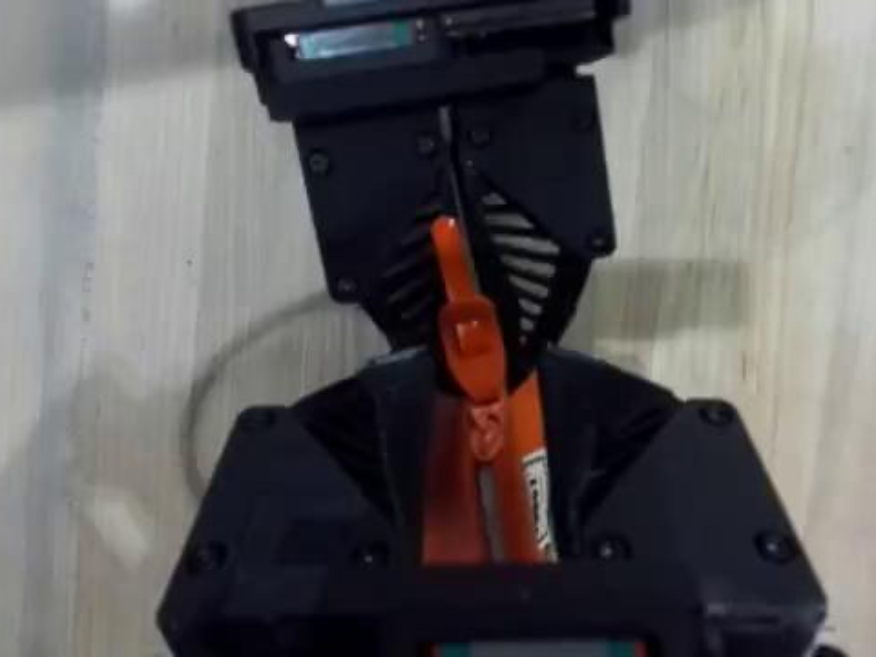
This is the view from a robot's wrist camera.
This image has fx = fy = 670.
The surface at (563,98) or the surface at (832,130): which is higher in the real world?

The surface at (563,98).

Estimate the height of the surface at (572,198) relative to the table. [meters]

0.091 m.

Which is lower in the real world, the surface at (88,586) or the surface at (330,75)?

The surface at (88,586).

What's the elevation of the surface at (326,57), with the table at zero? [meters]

0.116 m.

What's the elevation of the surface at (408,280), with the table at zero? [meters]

0.089 m.

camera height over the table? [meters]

0.286 m.

